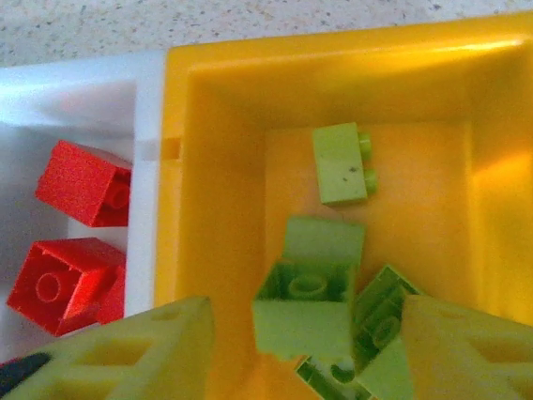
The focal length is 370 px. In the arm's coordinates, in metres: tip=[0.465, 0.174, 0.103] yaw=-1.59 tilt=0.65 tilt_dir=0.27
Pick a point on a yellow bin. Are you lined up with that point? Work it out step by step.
Yellow bin: at (178, 185)
Spot straight below the gripper: (323, 298)
Gap right in the image ≈ -0.042 m
Gap up in the image ≈ 0.036 m
Image right, in the arm's axes = (cos(yaw), sin(yaw)) = (cos(-1.59), sin(-1.59)) = (-0.019, -1.000)
Image up, in the arm's axes = (-sin(yaw), cos(yaw)) = (1.000, -0.019)
Move = gap right × image right + gap up × image up = -0.042 × (-0.019, -1.000) + 0.036 × (1.000, -0.019) = (0.037, 0.041) m
New position = tip + move = (0.465, 0.174) + (0.037, 0.041) = (0.502, 0.215) m
Distance to move = √(0.037² + 0.041²) = 0.055 m
Lined up (within 0.02 m)? 0.055 ≥ 0.02, so no
